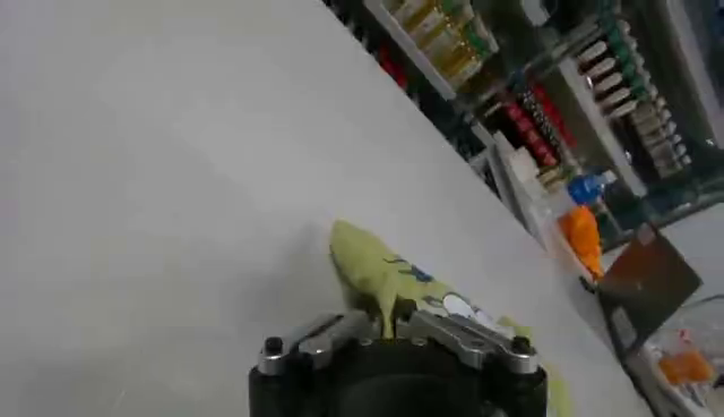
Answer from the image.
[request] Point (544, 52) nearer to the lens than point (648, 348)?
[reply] Yes
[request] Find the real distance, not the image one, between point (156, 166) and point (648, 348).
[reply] 174.1 centimeters
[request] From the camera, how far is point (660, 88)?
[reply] 156.1 centimeters
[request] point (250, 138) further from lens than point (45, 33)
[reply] Yes
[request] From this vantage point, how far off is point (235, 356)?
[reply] 16.8 centimeters
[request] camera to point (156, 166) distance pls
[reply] 18.8 centimeters
